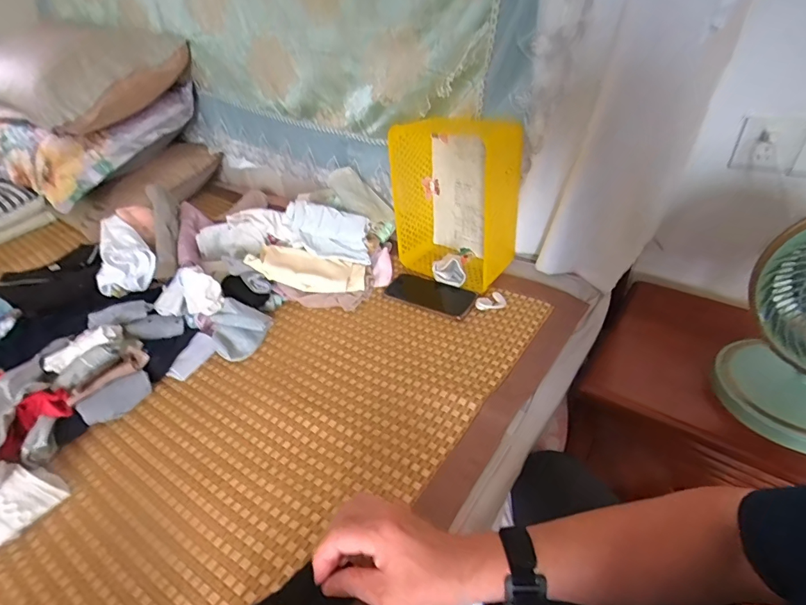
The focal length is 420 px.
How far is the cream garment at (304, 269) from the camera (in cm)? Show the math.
Endpoints: (245, 256), (365, 286)
Actual size ≈ 23.4 cm
Apparent size = √((365 - 245)² + (286 - 256)²) = 124 px
Distance from the camera = focal length × actual size / apparent size = 420 × 23.4 / 124 = 79.3 cm
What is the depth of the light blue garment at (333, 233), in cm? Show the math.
Endpoints: (285, 215), (367, 233)
Actual size ≈ 16.5 cm
Apparent size = √((367 - 285)² + (233 - 215)²) = 84 px
Distance from the camera = focal length × actual size / apparent size = 420 × 16.5 / 84 = 82.5 cm
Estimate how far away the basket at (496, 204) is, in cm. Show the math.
Endpoints: (466, 117), (467, 289)
Actual size ≈ 31.7 cm
Apparent size = √((467 - 466)² + (289 - 117)²) = 172 px
Distance from the camera = focal length × actual size / apparent size = 420 × 31.7 / 172 = 77.4 cm
